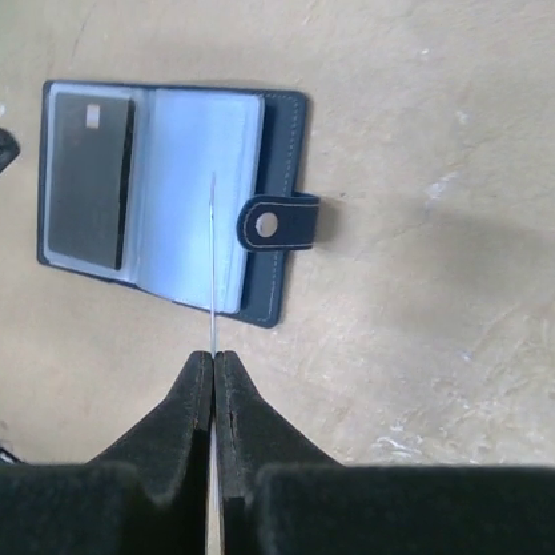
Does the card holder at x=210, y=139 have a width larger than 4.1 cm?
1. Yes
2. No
1
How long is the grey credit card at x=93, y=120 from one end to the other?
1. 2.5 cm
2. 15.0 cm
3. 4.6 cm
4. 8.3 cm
4
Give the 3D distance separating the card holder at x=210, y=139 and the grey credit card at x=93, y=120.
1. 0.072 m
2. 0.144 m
1
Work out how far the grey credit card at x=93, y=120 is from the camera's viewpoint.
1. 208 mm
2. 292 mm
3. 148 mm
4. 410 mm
2
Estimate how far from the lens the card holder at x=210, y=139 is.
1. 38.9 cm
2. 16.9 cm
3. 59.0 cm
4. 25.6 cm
4
